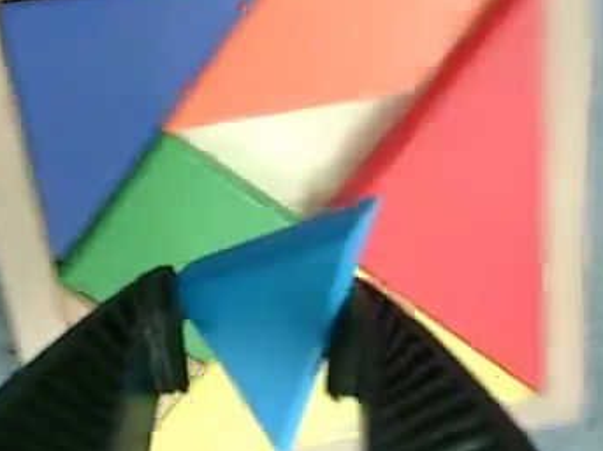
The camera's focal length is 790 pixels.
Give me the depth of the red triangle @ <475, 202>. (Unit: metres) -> 0.17
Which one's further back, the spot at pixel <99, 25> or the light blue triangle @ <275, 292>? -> spot at pixel <99, 25>
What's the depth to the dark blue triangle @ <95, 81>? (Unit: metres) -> 0.14
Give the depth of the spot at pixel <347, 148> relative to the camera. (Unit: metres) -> 0.17
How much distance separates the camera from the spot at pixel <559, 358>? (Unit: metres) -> 0.20
